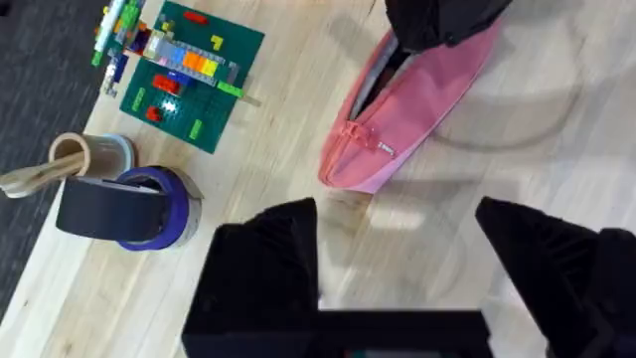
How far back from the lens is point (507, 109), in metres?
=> Point (507, 109) has a depth from the camera of 0.361 metres.
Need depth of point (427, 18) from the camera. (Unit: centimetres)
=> The distance from the camera to point (427, 18) is 22.1 centimetres.
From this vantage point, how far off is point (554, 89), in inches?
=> Seen from the camera, point (554, 89) lies at a depth of 13.8 inches.
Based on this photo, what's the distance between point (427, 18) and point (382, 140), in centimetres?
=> Measured in 3D, the distance from point (427, 18) to point (382, 140) is 11.6 centimetres.
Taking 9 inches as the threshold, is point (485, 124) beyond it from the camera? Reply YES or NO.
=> YES.
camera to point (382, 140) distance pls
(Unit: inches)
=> In this image, the depth of point (382, 140) is roughly 12.5 inches.
